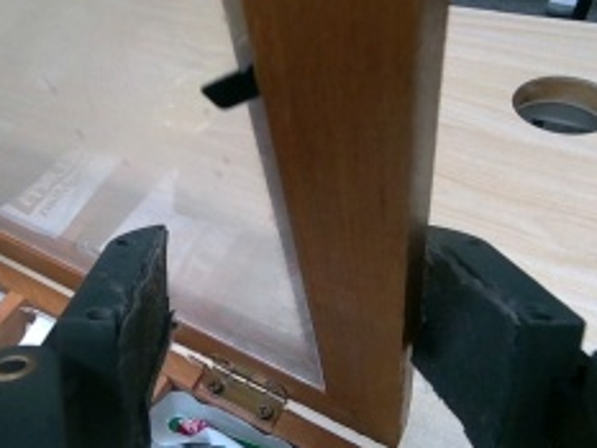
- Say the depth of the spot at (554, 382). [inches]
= 2.9
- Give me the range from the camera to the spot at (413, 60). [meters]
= 0.061
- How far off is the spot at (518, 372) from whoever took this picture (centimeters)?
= 7.2
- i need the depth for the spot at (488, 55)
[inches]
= 13.4
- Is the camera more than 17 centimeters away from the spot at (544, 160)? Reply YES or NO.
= YES.
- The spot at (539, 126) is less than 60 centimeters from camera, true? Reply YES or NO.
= YES.
